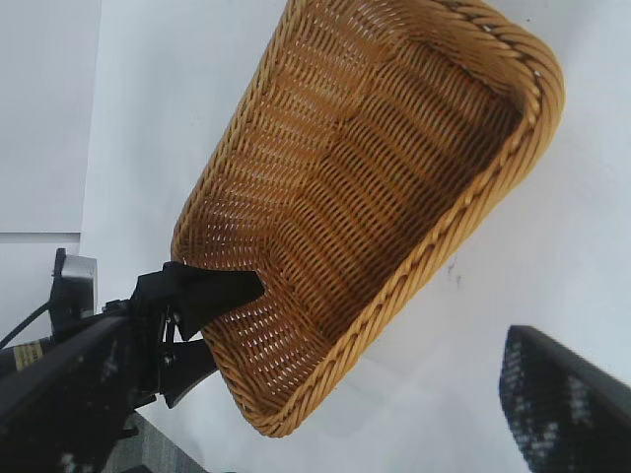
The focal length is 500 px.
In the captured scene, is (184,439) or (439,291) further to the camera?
(184,439)

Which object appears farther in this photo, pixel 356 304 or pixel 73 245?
pixel 73 245

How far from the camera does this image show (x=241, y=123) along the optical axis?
344 mm

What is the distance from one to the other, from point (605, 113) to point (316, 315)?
0.241 meters

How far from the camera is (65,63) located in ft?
2.154

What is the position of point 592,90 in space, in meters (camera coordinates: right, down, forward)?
(0.152, -0.077, 0.278)

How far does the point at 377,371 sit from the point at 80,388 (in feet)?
0.977

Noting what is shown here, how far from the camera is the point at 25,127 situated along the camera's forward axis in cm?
63.9

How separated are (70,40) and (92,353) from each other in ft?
2.221

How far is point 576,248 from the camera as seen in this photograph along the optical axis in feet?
0.919

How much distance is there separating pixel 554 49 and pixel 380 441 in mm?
288

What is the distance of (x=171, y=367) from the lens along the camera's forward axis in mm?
346

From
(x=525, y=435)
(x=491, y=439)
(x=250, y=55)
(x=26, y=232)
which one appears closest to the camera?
(x=525, y=435)

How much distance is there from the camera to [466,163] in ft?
1.059

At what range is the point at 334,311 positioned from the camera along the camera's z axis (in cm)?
39.0

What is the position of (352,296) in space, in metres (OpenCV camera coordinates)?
(0.027, 0.051, 0.380)

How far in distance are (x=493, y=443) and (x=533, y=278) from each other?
10.7 centimetres

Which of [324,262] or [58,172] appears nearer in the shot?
[324,262]

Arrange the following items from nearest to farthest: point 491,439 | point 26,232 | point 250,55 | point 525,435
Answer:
point 525,435, point 491,439, point 250,55, point 26,232

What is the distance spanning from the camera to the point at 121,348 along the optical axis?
112 millimetres

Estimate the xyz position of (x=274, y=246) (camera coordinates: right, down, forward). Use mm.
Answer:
(-36, 15, 430)

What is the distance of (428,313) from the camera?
341 millimetres

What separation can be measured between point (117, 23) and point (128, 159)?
0.179m
